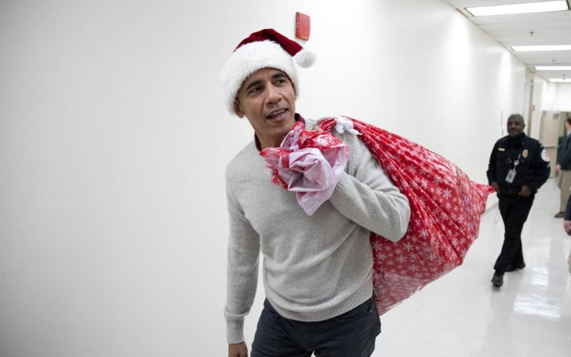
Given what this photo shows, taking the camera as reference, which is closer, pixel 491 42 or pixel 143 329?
pixel 143 329

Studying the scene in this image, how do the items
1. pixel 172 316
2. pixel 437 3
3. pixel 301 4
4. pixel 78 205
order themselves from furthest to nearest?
pixel 437 3
pixel 301 4
pixel 172 316
pixel 78 205

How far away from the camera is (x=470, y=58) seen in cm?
595

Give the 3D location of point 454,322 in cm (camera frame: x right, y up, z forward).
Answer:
(115, -98, 301)

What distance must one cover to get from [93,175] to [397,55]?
2.96 metres

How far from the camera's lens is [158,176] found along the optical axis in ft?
6.11

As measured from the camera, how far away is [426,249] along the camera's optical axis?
3.89 feet

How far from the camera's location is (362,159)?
1.17 metres

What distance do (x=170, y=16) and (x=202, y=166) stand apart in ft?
2.18

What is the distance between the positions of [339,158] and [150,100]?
3.49ft

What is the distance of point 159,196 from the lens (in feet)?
6.15

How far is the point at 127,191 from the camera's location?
1746 mm

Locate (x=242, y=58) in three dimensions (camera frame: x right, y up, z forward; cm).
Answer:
(-12, 32, 119)

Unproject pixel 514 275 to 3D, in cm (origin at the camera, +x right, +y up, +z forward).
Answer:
(204, -86, 392)

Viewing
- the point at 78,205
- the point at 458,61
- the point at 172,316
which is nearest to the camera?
the point at 78,205

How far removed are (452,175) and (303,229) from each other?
473 millimetres

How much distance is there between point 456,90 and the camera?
5.46m

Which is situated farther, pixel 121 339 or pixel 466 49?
pixel 466 49

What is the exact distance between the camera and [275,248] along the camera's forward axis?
1.22 m

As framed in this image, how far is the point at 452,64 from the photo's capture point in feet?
17.1

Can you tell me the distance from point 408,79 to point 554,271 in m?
2.21

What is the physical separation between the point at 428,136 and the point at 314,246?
387 cm
